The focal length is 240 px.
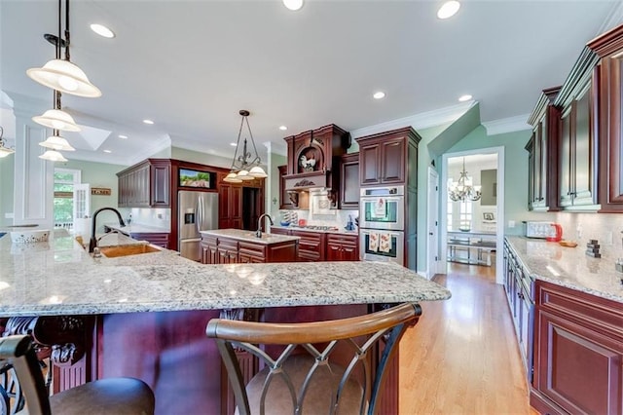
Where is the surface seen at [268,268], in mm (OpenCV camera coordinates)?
(-212, 297, 1183)

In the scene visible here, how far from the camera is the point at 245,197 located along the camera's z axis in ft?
24.8

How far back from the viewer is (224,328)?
538 mm

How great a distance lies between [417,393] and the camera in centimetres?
175

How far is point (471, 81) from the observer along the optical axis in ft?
9.55

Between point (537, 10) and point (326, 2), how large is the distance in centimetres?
164

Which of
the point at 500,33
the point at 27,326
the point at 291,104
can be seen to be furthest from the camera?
the point at 291,104

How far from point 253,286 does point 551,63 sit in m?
3.68

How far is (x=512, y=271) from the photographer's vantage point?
8.98 feet

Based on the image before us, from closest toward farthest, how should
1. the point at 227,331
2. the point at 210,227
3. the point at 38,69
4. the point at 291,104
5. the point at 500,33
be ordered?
the point at 227,331 < the point at 38,69 < the point at 500,33 < the point at 291,104 < the point at 210,227

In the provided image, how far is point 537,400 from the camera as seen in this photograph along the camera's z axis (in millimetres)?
1577

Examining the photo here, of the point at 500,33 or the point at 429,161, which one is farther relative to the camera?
the point at 429,161

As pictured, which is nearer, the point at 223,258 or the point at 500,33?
the point at 500,33

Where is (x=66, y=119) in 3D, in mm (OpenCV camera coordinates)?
(-1942, -699, 1919)

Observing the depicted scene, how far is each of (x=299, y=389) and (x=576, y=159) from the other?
103 inches

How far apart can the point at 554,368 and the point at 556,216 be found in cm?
292

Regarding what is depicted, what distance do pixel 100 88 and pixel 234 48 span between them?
2.17 m

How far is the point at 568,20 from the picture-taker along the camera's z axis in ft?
6.50

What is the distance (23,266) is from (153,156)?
5953mm

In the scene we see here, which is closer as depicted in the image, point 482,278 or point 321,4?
point 321,4

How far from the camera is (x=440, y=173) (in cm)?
476

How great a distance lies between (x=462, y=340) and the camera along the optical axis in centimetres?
240

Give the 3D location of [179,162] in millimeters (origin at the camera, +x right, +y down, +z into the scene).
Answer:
(-2960, -1016, 5430)
